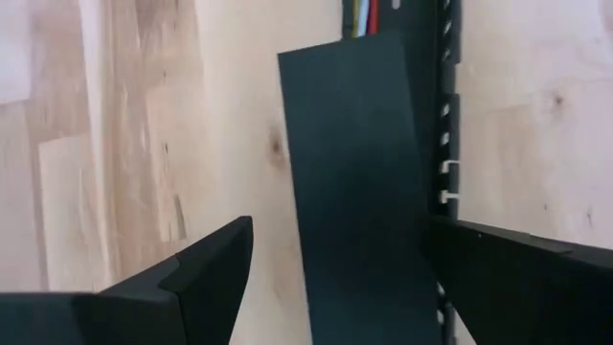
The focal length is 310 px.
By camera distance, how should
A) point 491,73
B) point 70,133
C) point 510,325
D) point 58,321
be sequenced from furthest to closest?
1. point 70,133
2. point 491,73
3. point 510,325
4. point 58,321

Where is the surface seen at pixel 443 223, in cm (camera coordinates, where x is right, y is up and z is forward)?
(4.0, -1.5, 9.1)

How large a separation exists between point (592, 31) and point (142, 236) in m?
0.281

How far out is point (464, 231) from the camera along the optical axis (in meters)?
0.082

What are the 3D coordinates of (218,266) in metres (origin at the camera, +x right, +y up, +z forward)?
(-0.021, -0.022, 0.074)

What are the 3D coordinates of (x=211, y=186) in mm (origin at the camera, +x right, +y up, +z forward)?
(-60, -7, 192)

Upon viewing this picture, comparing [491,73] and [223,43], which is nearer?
[491,73]

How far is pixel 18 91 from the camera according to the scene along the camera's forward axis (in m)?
0.226

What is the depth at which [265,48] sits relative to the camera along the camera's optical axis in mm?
193

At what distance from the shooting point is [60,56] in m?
0.221

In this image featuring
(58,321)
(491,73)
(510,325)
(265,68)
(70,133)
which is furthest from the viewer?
(70,133)

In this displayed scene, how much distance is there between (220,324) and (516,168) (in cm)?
16.2

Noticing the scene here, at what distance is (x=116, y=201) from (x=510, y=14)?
10.32 inches

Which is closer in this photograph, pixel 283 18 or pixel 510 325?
pixel 510 325

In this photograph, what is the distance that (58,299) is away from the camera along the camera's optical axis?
1.33 inches

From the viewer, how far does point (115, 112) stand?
209mm

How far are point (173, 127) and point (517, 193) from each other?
20.4 cm

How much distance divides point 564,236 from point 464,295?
116 millimetres

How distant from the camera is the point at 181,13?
0.205m

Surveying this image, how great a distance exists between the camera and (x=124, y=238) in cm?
20.1

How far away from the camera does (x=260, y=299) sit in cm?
18.1

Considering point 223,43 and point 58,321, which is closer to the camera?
point 58,321

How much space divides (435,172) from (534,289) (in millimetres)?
112
